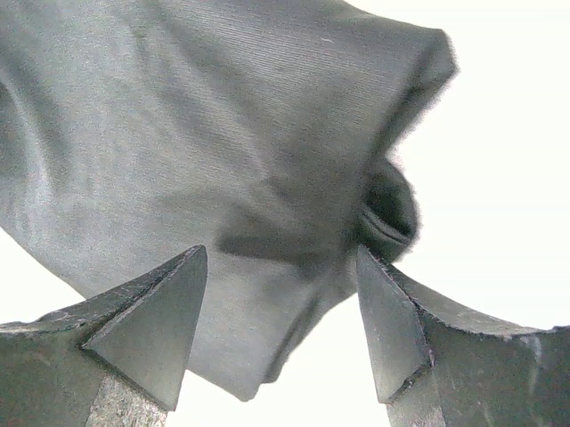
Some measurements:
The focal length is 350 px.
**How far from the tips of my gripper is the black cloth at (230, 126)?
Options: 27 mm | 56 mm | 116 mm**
56 mm

